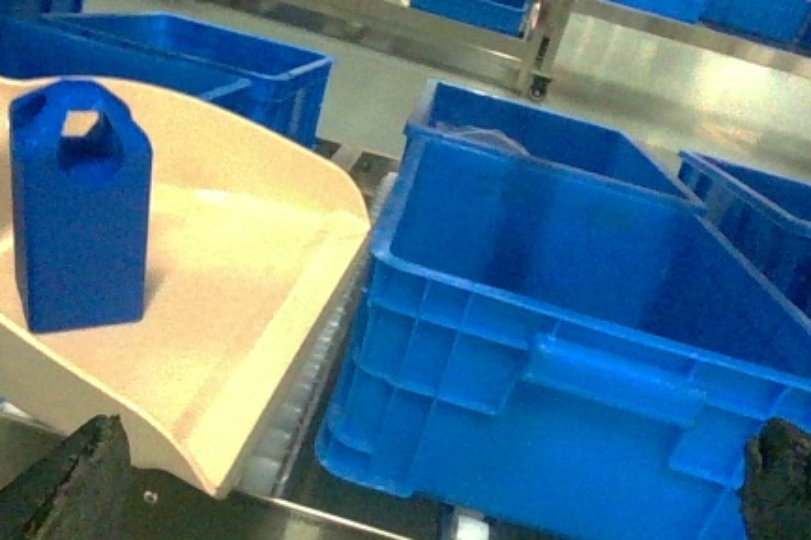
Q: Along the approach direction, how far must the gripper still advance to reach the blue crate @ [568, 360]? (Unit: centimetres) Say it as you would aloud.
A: Twenty-eight centimetres
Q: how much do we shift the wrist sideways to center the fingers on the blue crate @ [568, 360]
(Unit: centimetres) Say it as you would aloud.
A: Right: twelve centimetres
